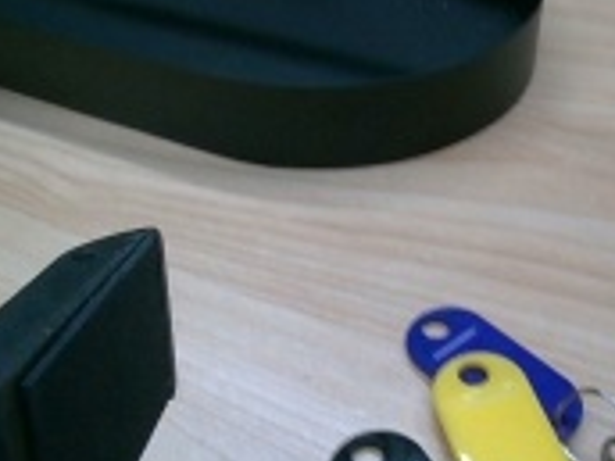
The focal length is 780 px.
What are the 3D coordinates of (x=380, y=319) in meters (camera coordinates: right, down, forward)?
(0.019, 0.022, 0.193)

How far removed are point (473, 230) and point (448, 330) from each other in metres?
0.039

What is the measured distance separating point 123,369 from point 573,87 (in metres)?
0.224

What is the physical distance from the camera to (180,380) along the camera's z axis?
0.185 m

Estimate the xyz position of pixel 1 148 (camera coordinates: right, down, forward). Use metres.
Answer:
(-0.096, -0.026, 0.262)

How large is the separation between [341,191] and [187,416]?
0.085m

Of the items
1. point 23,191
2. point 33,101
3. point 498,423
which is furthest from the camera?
point 33,101

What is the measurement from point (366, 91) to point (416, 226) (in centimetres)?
4.1

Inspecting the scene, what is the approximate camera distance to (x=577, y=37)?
292 millimetres

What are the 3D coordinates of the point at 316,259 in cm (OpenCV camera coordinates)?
(0.3, 0.8, 21.2)

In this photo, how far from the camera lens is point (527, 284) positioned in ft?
0.648

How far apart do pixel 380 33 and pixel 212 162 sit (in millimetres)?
94

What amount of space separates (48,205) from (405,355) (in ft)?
0.386

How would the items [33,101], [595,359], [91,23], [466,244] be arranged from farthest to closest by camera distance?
[91,23], [33,101], [466,244], [595,359]

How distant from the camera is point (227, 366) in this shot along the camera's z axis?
0.612 ft

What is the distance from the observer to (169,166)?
0.248 meters

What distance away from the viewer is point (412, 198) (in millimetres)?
227

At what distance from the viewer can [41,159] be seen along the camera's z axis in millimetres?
256

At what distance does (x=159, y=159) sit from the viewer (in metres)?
0.250

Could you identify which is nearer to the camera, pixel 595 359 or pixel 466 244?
pixel 595 359

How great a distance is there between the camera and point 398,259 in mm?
209

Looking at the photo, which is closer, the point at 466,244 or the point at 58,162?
the point at 466,244

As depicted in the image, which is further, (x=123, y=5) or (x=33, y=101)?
(x=123, y=5)
